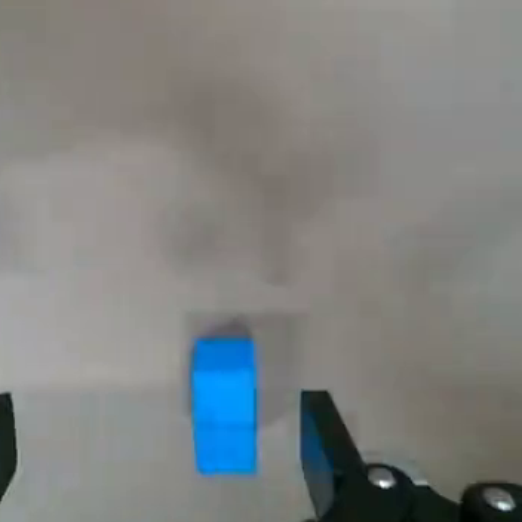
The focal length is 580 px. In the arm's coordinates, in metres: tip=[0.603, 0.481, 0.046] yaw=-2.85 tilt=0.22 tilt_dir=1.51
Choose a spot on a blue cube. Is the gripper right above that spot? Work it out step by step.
Blue cube: at (226, 405)
Going straight down, the gripper lands at: (176, 331)
Offset right in the picture ~ 0.018 m
Offset up in the picture ~ -0.011 m
Picture right, in the arm's axes = (cos(yaw), sin(yaw)) = (cos(-2.85), sin(-2.85)) = (-0.958, -0.287)
Picture up, in the arm's axes = (-sin(yaw), cos(yaw)) = (0.287, -0.958)
Move = offset right * picture right + offset up * picture up = 0.018 * (-0.958, -0.287) + (-0.011) * (0.287, -0.958) = (-0.020, 0.005) m
New position = tip + move = (0.603, 0.481) + (-0.020, 0.005) = (0.583, 0.486) m
Distance to move = sqrt((-0.020)**2 + 0.005**2) = 0.021 m
Lined up (within 0.02 m)? 0.021 >= 0.02, so no
